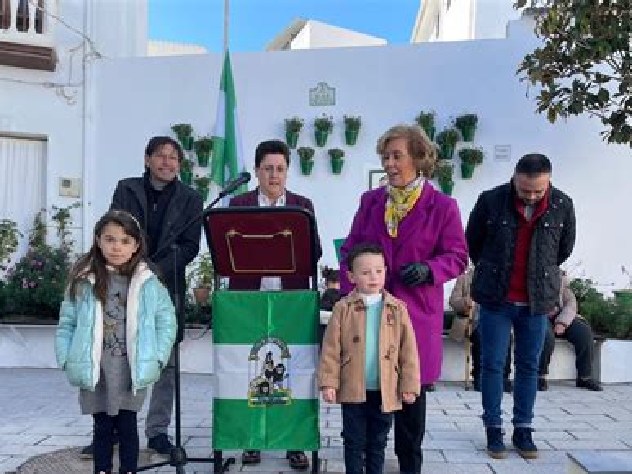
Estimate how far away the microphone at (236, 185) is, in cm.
324.0
